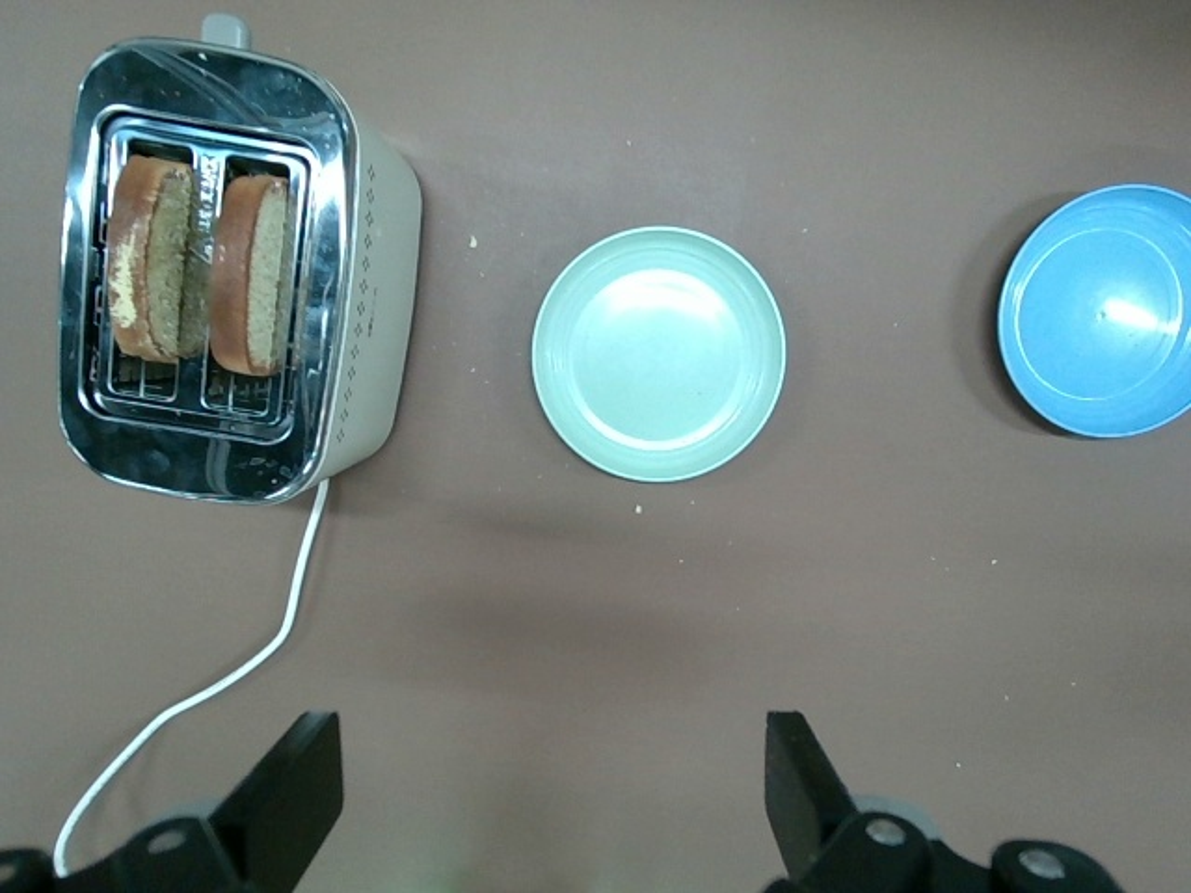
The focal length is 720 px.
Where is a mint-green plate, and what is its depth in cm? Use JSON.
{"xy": [659, 352], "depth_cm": 58.2}
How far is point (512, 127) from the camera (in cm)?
56.0
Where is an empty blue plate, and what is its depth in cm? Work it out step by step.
Location: (1097, 309)
Opposite edges: (1094, 194), (1094, 436)
Span in the image = 436 − 194 = 242 px
True span ≈ 19.3 cm
Depth = focal length × true span / span in the image = 720 × 19.3 / 242 = 57.4 cm
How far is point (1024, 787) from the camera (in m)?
0.658
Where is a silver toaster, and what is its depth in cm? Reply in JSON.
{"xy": [373, 281], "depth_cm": 45.1}
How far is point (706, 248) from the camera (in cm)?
55.7
